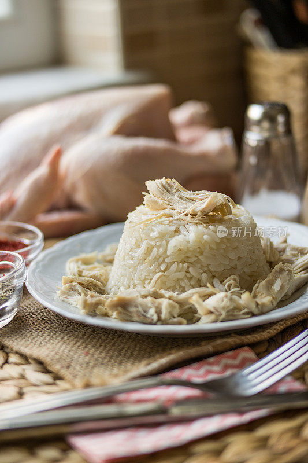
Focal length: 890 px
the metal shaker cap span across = 3.7cm
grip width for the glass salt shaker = 4.7cm
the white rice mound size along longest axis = 8.9cm
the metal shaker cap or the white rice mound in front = The white rice mound
